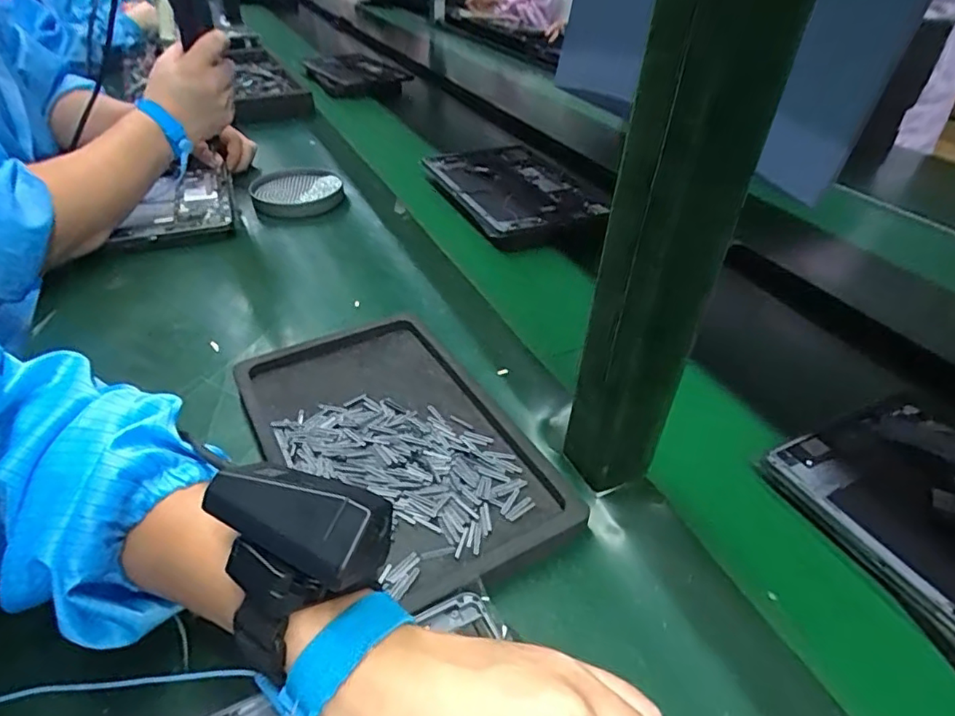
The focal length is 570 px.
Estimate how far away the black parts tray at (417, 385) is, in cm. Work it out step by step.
Opposite edges: (297, 344), (513, 573)
True span ≈ 21.5 cm
Span in the image = sqrt((513 - 297)^2 + (573 - 344)^2) = 315 px
Depth = focal length * true span / span in the image = 570 * 21.5 / 315 = 38.9 cm
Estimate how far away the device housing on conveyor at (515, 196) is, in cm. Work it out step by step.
Opposite edges: (421, 160), (609, 212)
True span ≈ 25.5 cm
Span in the image = sqrt((609 - 421)^2 + (212 - 160)^2) = 195 px
Depth = focal length * true span / span in the image = 570 * 25.5 / 195 = 74.5 cm
